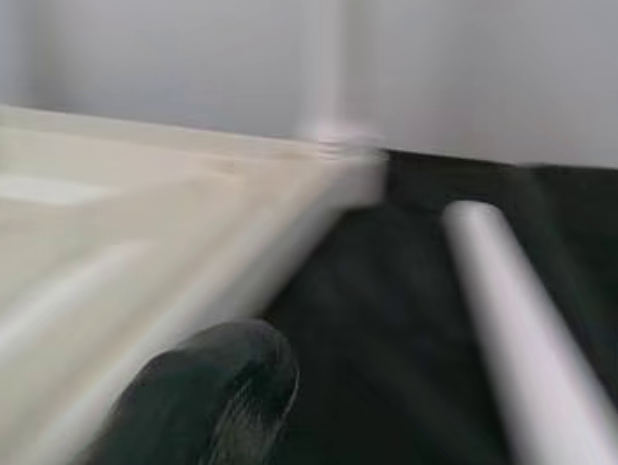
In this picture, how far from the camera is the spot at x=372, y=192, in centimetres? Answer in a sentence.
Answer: In this image, the depth of the spot at x=372, y=192 is roughly 52.3 cm.
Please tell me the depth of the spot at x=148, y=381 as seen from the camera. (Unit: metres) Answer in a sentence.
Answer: In camera coordinates, the spot at x=148, y=381 has a depth of 0.076 m.
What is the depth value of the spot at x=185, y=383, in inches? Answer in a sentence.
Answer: From the viewpoint of this photo, the spot at x=185, y=383 is 3.0 in away.
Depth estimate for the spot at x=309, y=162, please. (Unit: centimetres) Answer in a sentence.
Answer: The estimated depth of the spot at x=309, y=162 from the camera is 48.2 cm.
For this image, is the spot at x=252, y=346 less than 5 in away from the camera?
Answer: yes
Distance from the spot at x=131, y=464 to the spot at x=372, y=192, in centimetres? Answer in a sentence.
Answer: The vector from the spot at x=372, y=192 to the spot at x=131, y=464 has a length of 46.6 cm.
